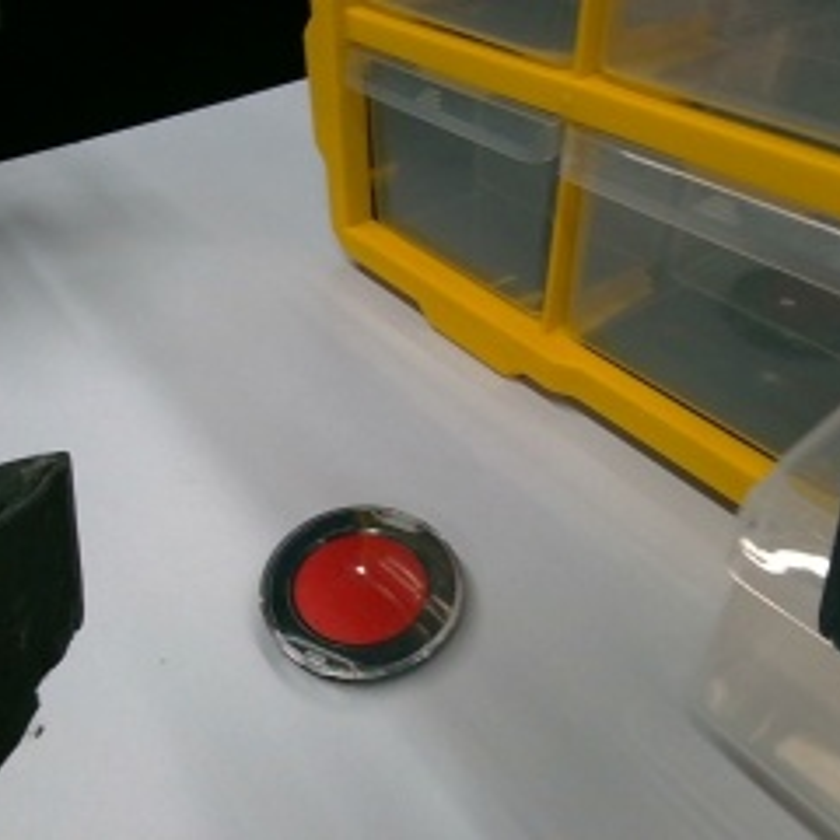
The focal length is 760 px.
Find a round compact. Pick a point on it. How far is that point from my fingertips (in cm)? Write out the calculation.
Where the fingertips would meet: at (433, 464), depth ≈ 11.2 cm
Round compact: at (362, 579), depth ≈ 23.6 cm
Forward = object depth - fingertip depth = 23.6 - 11.2 = 12.4 cm
Right of the fingertips ≈ -1.2 cm
Down from the fingertips ≈ 4.3 cm
Total distance = √(forward² + right² + down²) = √(12.4² + (-1.2)² + 4.3²) = 13.2 cm
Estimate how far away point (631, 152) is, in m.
0.226
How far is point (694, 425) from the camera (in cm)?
25.5
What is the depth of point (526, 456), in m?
0.282
